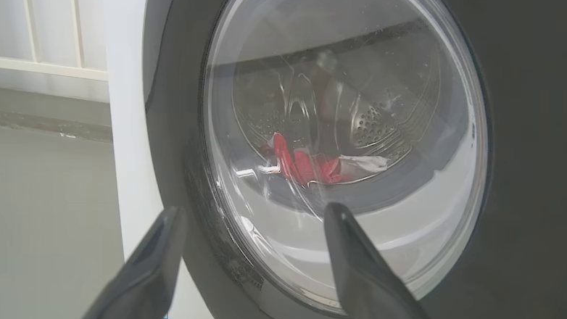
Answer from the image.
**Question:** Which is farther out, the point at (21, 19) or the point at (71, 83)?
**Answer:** point at (71, 83)

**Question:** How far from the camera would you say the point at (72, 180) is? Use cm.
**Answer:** 113

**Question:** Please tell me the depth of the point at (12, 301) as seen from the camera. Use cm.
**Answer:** 65

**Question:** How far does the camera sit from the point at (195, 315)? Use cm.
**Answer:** 62

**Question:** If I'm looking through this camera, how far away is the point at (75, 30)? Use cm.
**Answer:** 122

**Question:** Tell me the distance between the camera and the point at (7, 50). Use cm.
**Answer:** 128

